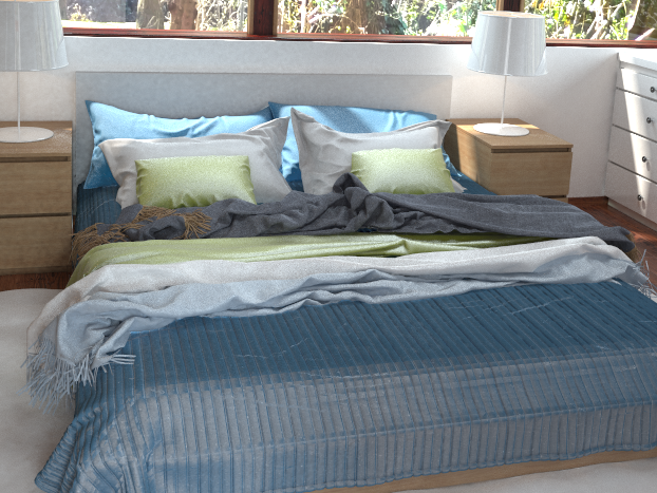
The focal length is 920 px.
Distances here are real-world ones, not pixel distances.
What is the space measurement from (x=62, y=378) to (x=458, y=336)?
3.70ft

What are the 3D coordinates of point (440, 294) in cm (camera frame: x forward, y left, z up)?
(304, -37, -15)

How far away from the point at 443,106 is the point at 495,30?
0.60m

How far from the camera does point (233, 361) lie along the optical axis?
2.59m

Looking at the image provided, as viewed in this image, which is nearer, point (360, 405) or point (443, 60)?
point (360, 405)

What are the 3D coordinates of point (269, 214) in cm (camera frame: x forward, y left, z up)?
(342, 21, 12)

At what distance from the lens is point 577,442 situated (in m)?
2.62

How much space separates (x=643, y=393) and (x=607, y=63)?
2770mm

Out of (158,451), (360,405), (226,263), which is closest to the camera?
(158,451)

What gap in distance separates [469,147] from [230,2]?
138 centimetres

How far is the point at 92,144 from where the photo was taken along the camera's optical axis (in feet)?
14.3

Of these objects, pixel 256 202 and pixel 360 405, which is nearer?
pixel 360 405

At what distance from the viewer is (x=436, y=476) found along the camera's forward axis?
2.56 m

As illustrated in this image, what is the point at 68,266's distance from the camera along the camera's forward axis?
3.95 meters

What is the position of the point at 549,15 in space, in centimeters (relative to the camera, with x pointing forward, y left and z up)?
(492, -122, 127)

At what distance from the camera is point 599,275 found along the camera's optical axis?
10.6ft

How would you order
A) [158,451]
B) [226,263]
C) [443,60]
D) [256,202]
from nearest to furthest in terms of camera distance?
[158,451]
[226,263]
[256,202]
[443,60]

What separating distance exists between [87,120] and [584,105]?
8.67ft

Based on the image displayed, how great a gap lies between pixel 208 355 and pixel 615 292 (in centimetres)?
142

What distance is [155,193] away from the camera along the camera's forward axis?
369 cm

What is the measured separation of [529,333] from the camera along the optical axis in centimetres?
283

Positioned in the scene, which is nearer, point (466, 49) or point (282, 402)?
point (282, 402)

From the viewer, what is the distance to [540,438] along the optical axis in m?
2.59
